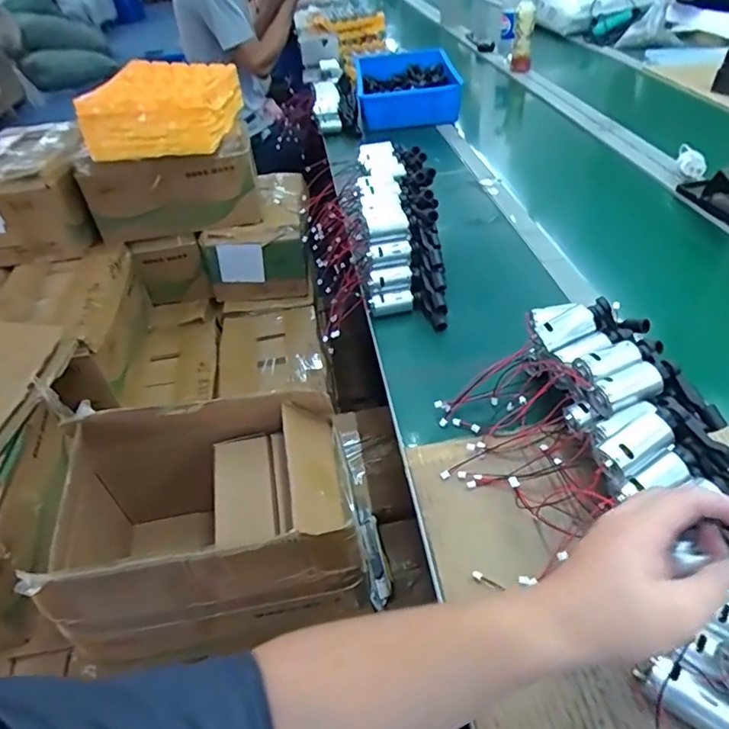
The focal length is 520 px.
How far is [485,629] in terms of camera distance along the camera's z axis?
1.079 feet

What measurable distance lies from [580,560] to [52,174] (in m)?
1.19

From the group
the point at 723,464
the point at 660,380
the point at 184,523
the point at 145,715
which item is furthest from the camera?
the point at 184,523

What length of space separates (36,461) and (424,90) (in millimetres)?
1267

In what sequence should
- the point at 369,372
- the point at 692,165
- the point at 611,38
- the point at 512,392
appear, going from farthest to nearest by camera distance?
the point at 611,38 > the point at 369,372 > the point at 692,165 > the point at 512,392

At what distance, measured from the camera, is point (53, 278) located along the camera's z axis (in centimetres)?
107.2

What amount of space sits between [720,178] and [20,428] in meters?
1.19

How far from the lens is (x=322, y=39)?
2.15 m

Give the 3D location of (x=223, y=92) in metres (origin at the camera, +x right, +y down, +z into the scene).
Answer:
(-0.292, -0.561, 1.073)

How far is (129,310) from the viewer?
1115 millimetres

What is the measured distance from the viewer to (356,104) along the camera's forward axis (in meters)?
1.44

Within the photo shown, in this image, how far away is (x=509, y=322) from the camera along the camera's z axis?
731 mm

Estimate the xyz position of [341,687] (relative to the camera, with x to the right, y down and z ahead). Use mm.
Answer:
(-15, 211, 340)

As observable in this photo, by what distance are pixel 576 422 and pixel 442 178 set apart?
74.0cm

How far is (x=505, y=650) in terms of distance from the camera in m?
0.32

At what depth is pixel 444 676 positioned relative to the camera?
1.093 ft

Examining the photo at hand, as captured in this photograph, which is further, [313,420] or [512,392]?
[313,420]

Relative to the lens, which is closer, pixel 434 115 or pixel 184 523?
pixel 184 523

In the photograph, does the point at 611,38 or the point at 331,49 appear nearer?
the point at 611,38

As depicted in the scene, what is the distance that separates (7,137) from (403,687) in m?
1.44

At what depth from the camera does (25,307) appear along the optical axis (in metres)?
1.02

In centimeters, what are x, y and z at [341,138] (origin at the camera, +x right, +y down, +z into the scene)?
(-6.5, -63.2, 145.3)

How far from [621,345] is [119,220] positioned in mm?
1029
